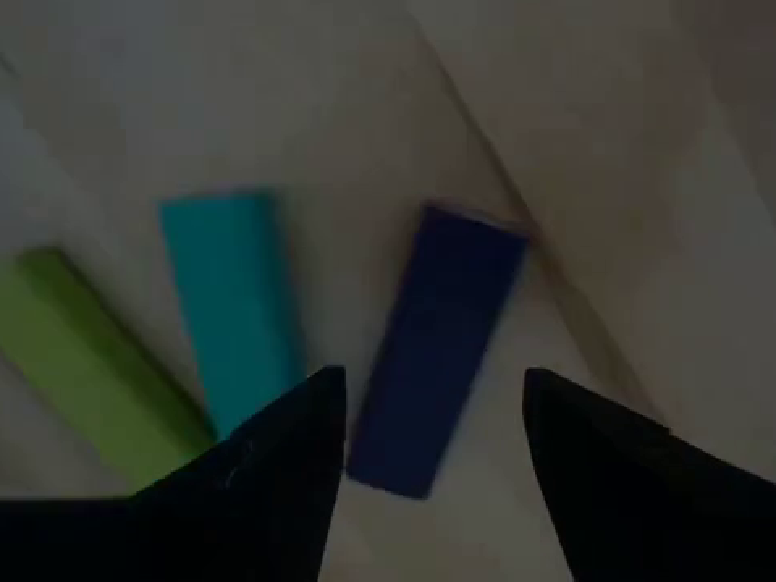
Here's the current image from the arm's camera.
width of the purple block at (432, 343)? The purple block at (432, 343): about 0.024 m.
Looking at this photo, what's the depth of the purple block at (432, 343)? I'd estimate 0.123 m.
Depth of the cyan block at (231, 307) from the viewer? Around 0.126 m.
